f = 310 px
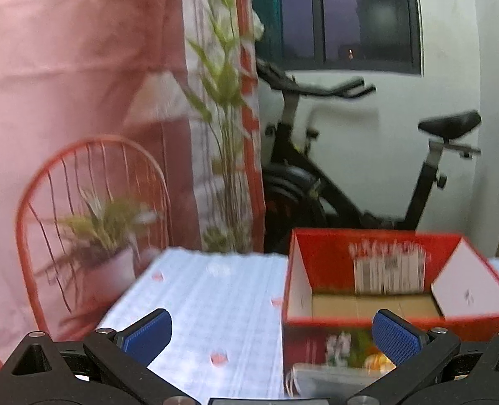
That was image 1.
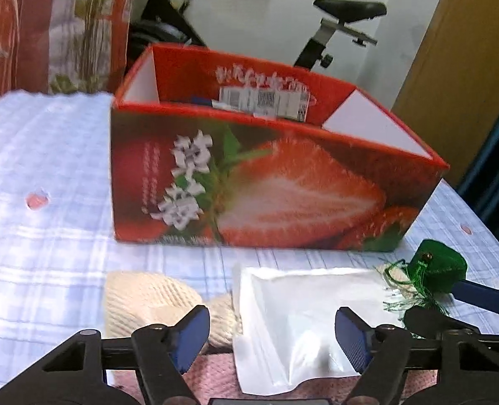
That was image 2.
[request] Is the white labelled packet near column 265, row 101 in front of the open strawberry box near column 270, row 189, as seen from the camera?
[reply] No
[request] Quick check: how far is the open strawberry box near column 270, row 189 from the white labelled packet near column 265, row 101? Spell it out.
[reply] Twenty-three centimetres
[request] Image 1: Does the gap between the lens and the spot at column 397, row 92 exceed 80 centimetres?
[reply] Yes
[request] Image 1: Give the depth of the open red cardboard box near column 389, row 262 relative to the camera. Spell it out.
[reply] Forty-nine centimetres
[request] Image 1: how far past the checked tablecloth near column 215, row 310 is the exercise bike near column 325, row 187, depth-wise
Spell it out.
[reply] Seventy-one centimetres
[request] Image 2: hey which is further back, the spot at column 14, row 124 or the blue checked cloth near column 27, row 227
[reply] The spot at column 14, row 124
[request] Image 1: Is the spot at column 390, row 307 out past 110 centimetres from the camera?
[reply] No
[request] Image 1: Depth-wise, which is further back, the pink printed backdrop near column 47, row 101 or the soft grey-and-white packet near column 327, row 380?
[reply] The pink printed backdrop
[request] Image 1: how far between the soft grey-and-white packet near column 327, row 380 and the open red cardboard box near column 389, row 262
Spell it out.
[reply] Thirty-four centimetres
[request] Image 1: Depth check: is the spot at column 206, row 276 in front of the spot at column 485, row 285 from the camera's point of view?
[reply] No
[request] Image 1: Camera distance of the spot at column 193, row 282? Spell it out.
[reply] Sixty-two centimetres
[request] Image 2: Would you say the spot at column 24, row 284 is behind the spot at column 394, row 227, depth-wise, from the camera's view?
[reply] No
